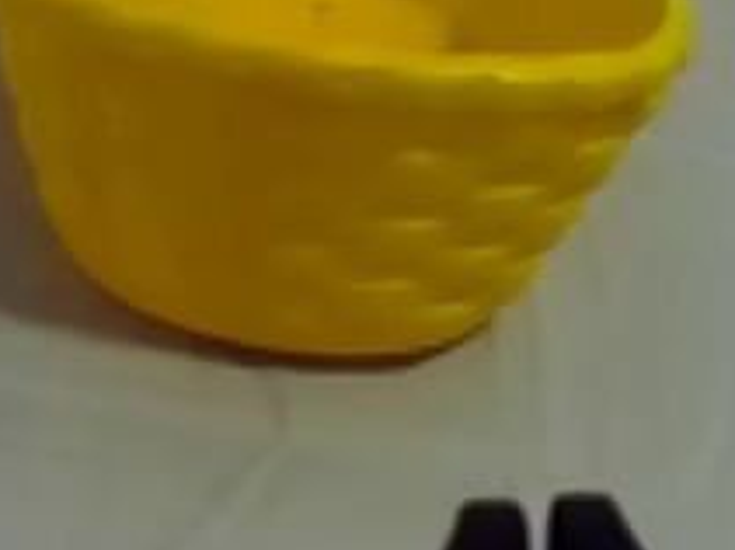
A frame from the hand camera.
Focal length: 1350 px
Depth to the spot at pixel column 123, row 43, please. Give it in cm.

30.8 cm.

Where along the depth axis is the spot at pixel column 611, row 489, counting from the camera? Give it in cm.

37.9 cm.

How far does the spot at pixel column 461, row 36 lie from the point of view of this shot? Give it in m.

0.540 m.

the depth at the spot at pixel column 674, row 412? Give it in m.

0.407 m.

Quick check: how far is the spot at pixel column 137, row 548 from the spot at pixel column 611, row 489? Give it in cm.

13.6 cm.

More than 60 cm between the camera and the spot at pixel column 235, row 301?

No.

